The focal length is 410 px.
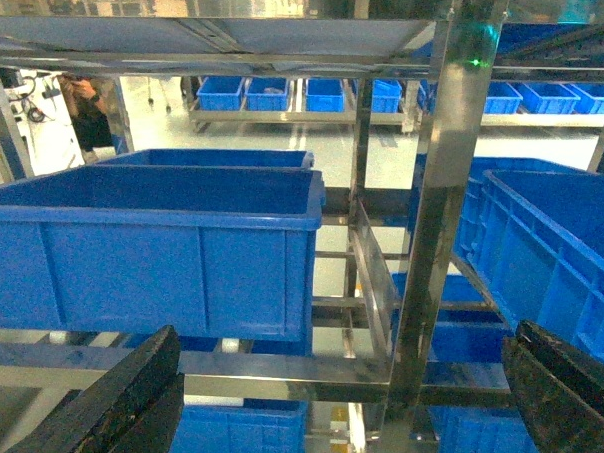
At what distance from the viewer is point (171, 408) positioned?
9.3cm

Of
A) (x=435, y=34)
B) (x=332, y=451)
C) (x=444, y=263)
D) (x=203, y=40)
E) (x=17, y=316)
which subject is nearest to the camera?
(x=435, y=34)

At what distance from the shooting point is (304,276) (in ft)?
1.598

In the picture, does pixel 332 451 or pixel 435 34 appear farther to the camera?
pixel 332 451

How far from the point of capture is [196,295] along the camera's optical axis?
1.639 feet

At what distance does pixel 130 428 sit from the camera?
2.98 inches

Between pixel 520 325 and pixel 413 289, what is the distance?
29.8cm

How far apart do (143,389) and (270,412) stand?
2.279ft

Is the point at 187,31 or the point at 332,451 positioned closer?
the point at 187,31

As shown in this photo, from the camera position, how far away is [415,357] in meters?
0.432

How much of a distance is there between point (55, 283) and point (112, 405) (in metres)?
0.519

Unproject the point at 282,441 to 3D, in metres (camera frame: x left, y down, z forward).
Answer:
(0.035, 0.391, 0.720)

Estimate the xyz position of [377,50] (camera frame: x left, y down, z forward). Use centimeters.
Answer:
(-9.1, -21.3, 49.3)

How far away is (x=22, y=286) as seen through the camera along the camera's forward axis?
1.703ft

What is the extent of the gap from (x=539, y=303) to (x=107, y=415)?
0.515 metres

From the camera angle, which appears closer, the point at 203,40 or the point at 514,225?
the point at 203,40

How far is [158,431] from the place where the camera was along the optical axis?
0.276 ft

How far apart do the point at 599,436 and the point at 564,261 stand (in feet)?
1.357

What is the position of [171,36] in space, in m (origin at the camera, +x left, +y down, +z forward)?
(0.136, -0.198, 0.429)

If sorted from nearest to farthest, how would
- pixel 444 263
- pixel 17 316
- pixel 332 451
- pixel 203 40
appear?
pixel 444 263
pixel 203 40
pixel 17 316
pixel 332 451

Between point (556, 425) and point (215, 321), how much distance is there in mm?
469

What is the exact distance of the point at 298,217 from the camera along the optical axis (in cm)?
45.2

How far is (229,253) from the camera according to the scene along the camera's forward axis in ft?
1.566
